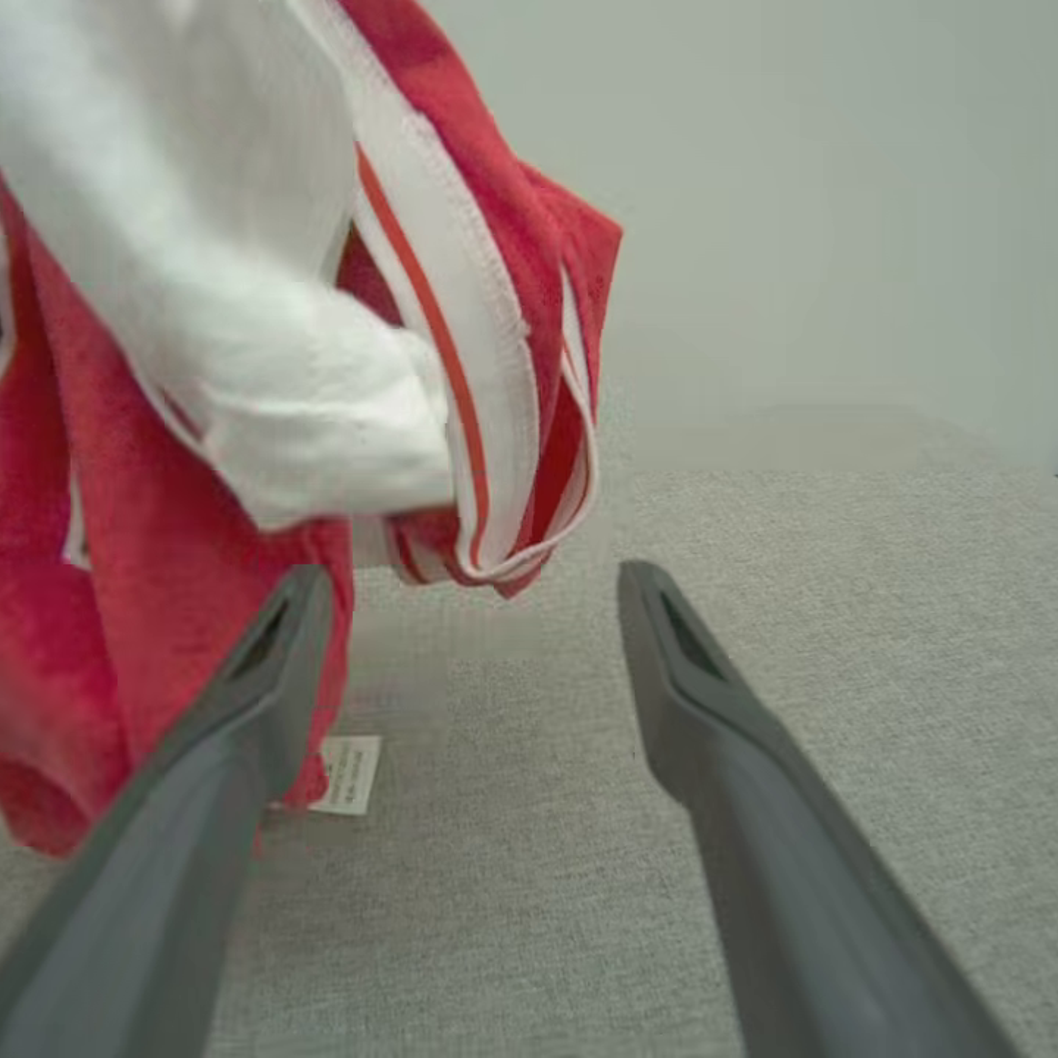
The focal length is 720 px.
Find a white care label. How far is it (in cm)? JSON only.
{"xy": [351, 751], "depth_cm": 25.3}
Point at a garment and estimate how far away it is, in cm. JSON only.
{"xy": [52, 567], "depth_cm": 12.7}
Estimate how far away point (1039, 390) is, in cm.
79.4
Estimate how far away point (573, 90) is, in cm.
62.1
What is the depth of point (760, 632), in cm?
28.1
